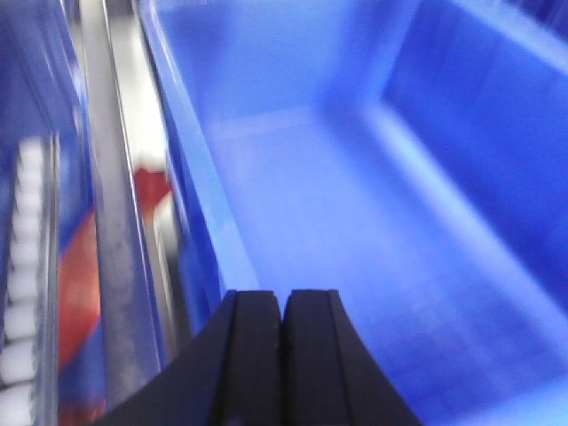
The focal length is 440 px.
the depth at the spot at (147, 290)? 0.370 m
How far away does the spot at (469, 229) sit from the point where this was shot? 0.442 m
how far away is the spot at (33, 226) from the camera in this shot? 0.431 m
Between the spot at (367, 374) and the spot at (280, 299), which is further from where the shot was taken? The spot at (280, 299)
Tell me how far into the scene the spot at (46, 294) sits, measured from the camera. 0.377 m
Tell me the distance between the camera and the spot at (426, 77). 0.524 m
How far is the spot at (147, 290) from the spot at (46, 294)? 0.088 m
